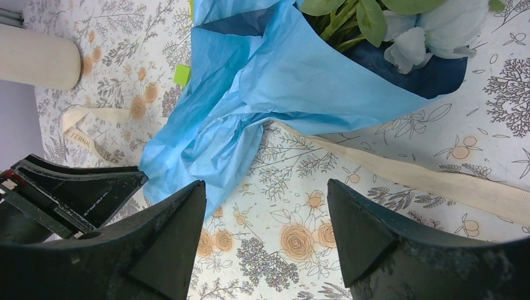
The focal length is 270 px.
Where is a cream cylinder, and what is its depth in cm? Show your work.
Position in the image: (39, 55)
Edge pixels: (33, 85), (43, 34)
Size in the image = sqrt((43 - 33)^2 + (85 - 34)^2) = 52 px
True size: about 9.2 cm
Depth = focal length * true size / size in the image = 270 * 9.2 / 52 = 47.8 cm
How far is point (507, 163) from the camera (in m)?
0.204
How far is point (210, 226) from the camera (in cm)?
36.4
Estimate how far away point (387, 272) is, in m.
0.075
